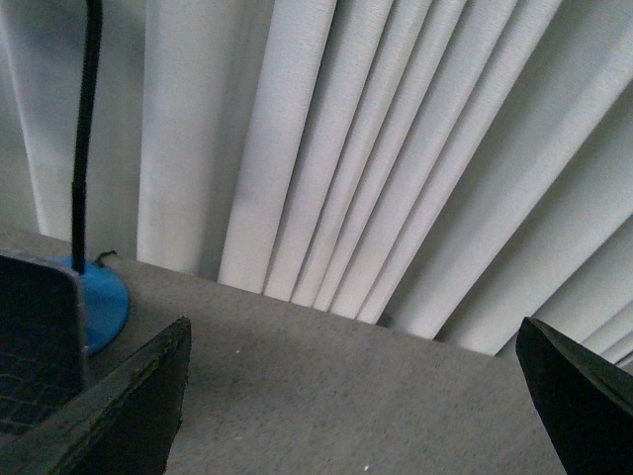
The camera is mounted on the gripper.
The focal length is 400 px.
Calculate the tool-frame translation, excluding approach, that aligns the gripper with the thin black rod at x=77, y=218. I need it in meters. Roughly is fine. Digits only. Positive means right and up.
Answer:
-0.23, -0.09
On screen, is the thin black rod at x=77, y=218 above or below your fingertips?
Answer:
above
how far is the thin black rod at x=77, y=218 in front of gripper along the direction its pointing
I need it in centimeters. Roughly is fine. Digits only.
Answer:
24
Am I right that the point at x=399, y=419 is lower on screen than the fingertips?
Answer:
yes
